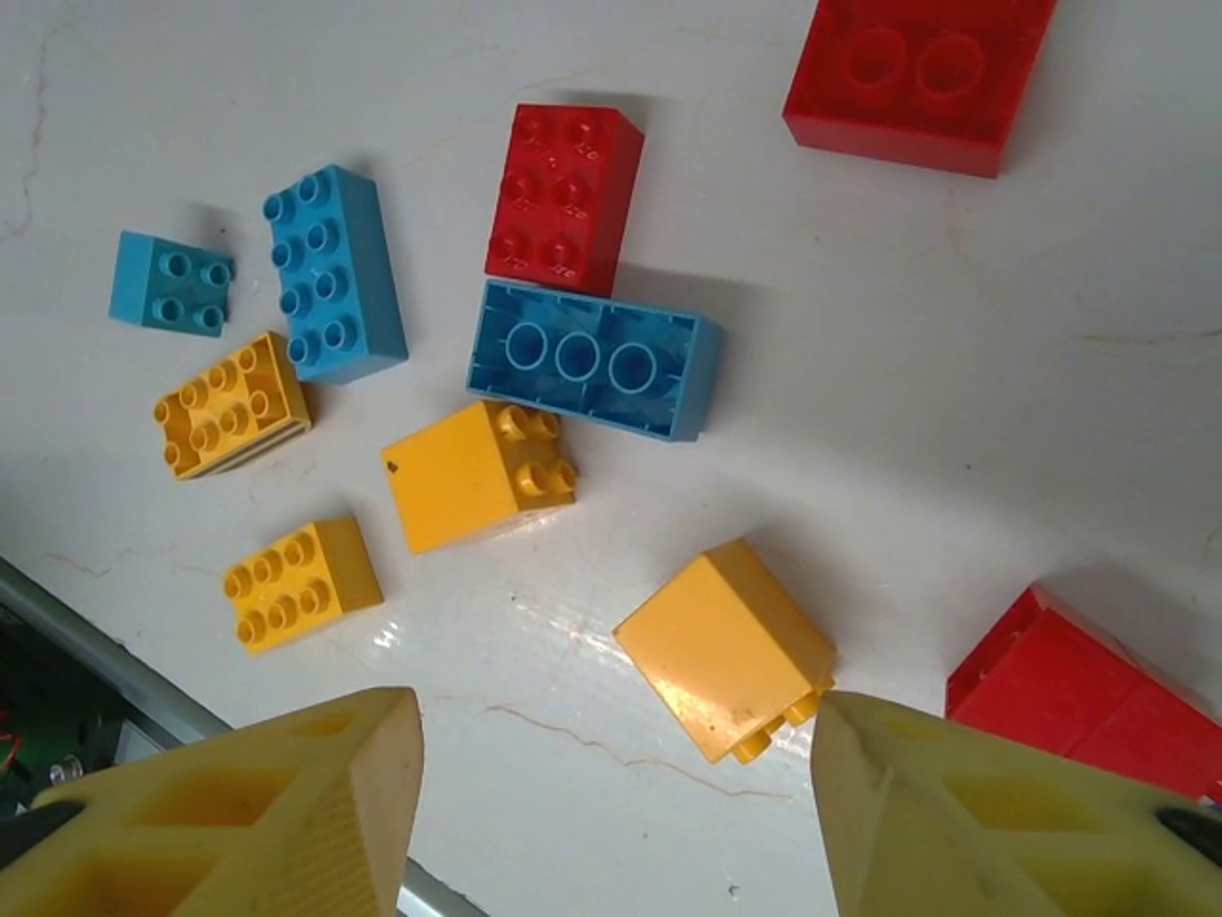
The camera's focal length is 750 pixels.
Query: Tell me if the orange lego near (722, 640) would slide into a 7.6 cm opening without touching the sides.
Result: yes
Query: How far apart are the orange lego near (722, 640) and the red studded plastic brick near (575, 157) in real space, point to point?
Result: roughly 12.9 cm
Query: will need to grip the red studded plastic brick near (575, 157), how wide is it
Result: roughly 3.5 cm
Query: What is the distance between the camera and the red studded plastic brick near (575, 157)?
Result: roughly 19.9 cm
